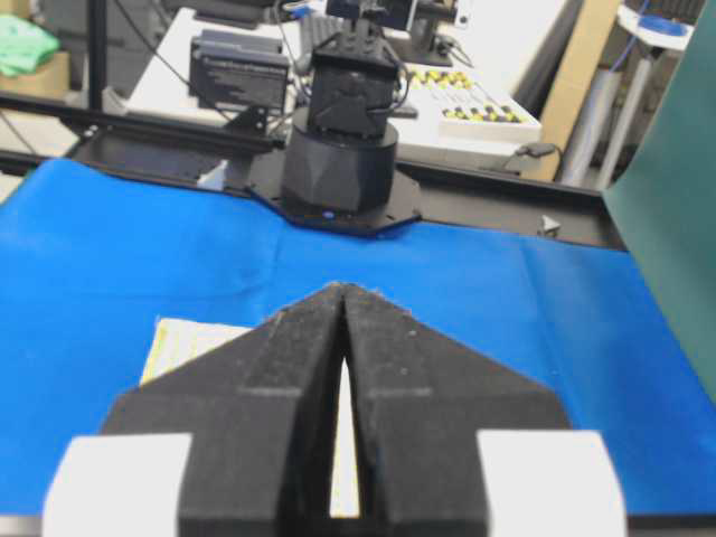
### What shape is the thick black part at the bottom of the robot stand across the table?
It is shaped like a cylinder.

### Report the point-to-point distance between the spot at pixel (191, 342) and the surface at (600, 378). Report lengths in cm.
35.1

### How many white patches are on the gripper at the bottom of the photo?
There are two white patches.

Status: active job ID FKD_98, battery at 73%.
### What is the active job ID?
FKD_98

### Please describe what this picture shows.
A dark gripper with pale patches hangs over a pale yellowish flat item on a blue-covered table, with a black robot base and cluttered equipment behind it.

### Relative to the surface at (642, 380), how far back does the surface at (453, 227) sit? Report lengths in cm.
21.5

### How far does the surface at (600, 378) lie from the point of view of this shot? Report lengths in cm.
63.4

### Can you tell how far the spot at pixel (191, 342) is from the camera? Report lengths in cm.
59.7

